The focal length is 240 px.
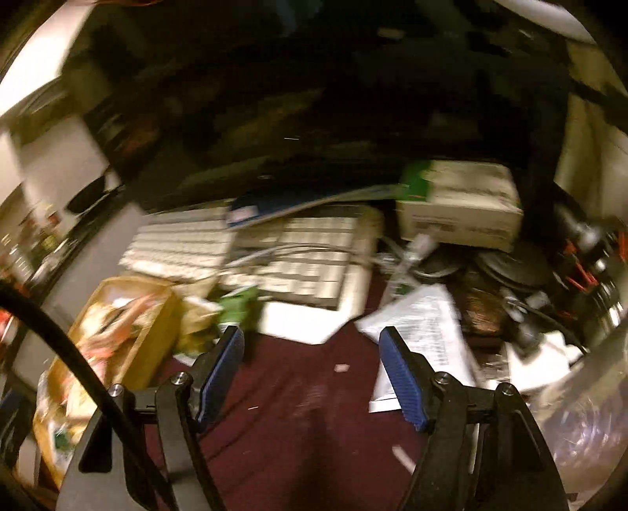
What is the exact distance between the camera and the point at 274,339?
0.669ft

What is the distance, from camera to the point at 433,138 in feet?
0.590

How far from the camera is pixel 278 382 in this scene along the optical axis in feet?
0.569

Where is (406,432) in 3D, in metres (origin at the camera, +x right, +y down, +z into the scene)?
(0.062, 0.108, 0.122)

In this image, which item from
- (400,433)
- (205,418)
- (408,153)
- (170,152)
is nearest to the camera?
(205,418)

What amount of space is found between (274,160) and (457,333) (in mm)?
251

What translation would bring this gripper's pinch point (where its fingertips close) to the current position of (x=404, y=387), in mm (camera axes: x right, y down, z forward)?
(34, 9, -50)

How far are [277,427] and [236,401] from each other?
0.137 ft

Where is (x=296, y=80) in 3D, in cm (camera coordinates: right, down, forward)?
(-1.4, -17.0, 17.3)

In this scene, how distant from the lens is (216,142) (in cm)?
25.4

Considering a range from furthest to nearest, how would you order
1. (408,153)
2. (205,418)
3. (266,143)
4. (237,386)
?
(266,143) → (408,153) → (237,386) → (205,418)

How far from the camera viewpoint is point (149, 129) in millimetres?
250

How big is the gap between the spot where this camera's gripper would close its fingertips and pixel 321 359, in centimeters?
6.2

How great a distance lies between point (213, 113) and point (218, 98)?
2.2cm

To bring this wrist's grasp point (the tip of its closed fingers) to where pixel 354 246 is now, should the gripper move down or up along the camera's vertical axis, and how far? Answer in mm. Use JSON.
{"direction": "up", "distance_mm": 55}

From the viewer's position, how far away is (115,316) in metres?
0.231

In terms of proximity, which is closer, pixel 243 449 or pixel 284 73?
pixel 243 449

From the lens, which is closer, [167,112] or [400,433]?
[400,433]

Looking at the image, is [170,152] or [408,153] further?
[170,152]

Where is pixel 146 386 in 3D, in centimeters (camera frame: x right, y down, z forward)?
(-16.4, 11.9, 17.7)

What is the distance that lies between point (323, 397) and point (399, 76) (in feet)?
0.845

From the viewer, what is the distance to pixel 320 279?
208 mm

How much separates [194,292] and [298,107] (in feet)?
0.695

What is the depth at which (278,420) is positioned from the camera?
0.492 ft

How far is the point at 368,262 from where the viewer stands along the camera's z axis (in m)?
0.221

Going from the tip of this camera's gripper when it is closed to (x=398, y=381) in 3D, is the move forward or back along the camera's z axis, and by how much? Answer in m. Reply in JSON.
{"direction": "back", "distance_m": 0.044}

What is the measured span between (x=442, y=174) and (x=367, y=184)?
0.093m
